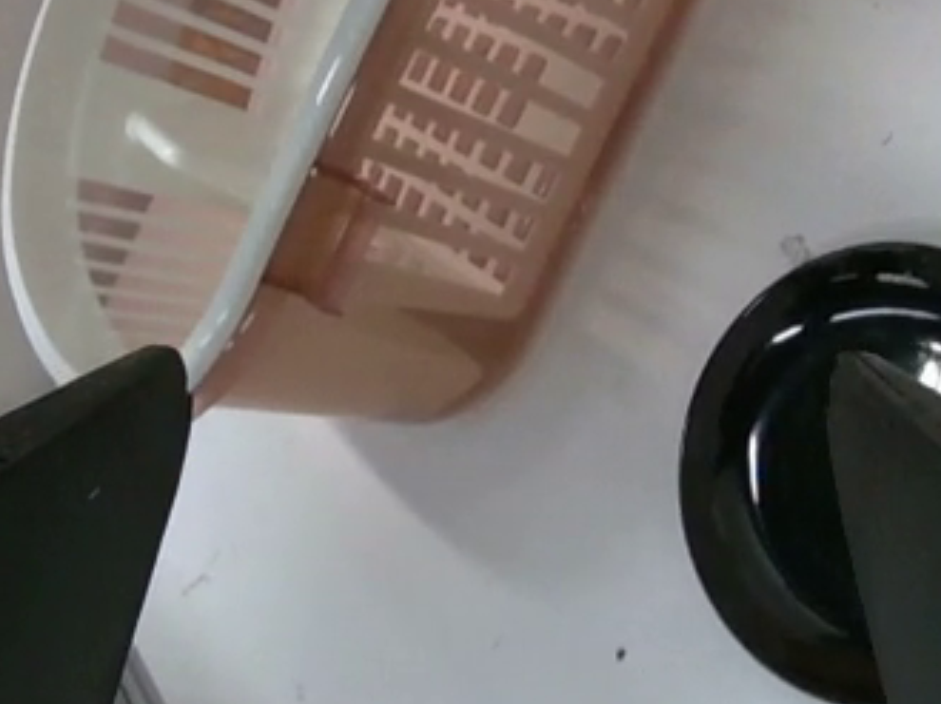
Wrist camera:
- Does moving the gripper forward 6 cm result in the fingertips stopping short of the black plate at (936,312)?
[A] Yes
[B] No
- A
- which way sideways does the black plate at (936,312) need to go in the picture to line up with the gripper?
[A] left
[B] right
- A
